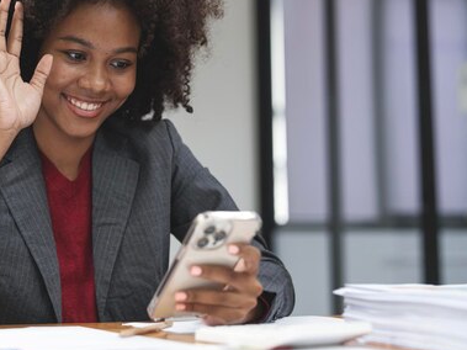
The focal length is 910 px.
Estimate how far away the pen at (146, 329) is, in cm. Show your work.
Edges: (119, 333), (172, 324)
Physical size across the line of sight ≈ 7.6 cm
Size in pixels = √((172 − 119)² + (333 − 324)²) = 54 px
Depth = focal length × physical size ÷ size in pixels = 910 × 7.6 ÷ 54 = 128.1 cm
